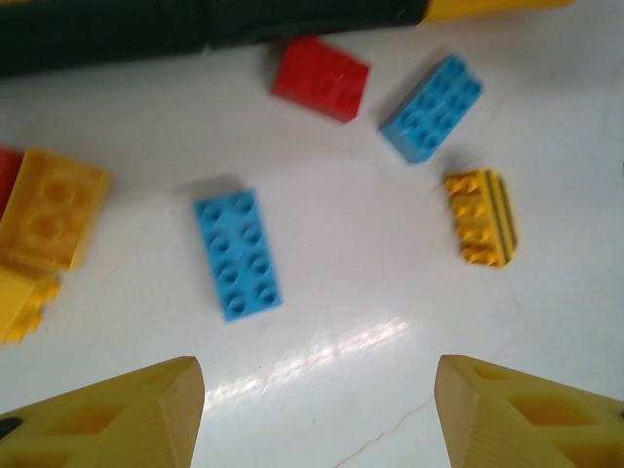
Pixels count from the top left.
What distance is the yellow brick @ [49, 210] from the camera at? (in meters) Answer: roughly 0.165 m
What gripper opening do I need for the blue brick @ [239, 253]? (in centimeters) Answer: roughly 3.1 cm
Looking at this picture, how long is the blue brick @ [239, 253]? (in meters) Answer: roughly 0.063 m
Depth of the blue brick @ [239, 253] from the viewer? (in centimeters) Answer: roughly 19.5 cm
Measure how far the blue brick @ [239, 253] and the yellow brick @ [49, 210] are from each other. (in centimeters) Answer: roughly 8.6 cm
